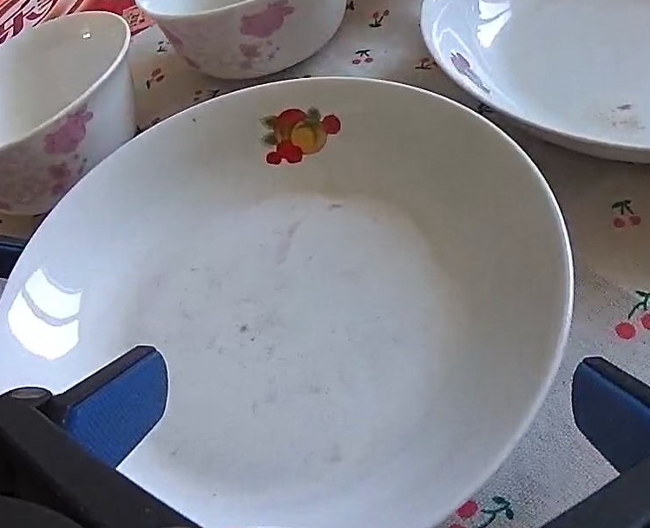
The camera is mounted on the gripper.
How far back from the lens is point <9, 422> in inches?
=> 3.1 in.
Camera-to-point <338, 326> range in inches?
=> 8.0 in.
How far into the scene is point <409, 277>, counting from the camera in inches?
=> 8.1 in.
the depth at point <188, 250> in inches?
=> 9.2 in.
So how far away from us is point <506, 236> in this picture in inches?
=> 7.2 in.
